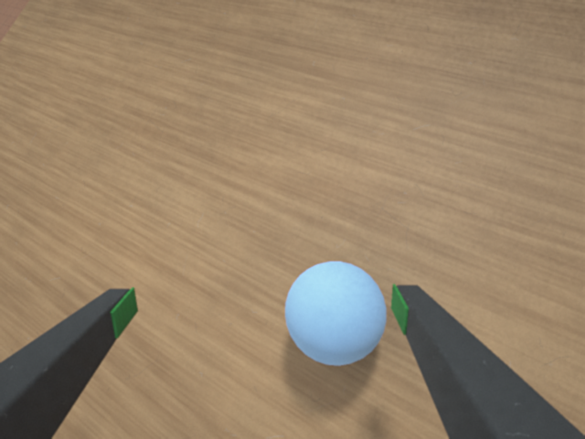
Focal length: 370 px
Tell me the distance from the camera to the ball at column 335, row 313. [centimetres]
Answer:
12.9 cm.
Tell me how far into the scene the surface at column 207, row 347 sits, measured from the camera. [centimetres]
Answer:
18.1 cm.
Tell me the distance from the camera to the surface at column 52, row 149. [centimetres]
Answer:
25.5 cm.
From where the camera stands, is the surface at column 443, row 263 or the surface at column 230, row 243 closer?
Answer:
The surface at column 443, row 263.
